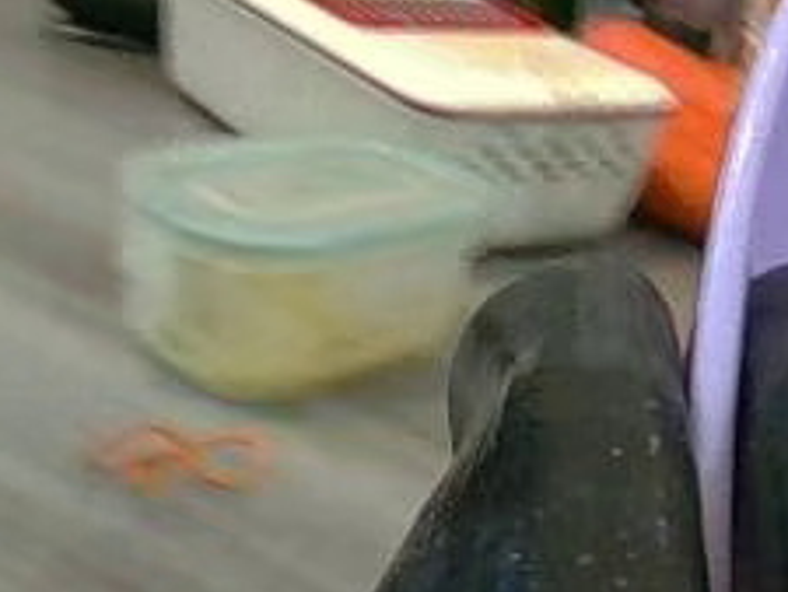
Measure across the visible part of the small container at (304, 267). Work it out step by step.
Actual size ≈ 8.1 cm
Endpoints: (124, 267), (467, 267)
Size in pixels = 467 - 124 = 343 px
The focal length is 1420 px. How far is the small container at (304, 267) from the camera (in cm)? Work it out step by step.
Depth = focal length × actual size / size in pixels = 1420 × 8.1 / 343 = 33.5 cm
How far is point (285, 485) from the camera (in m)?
0.302
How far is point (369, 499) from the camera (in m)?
0.302
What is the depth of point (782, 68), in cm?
8.8
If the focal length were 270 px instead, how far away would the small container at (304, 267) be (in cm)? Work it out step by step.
Depth = focal length × actual size / size in pixels = 270 × 8.1 / 343 = 6.4 cm
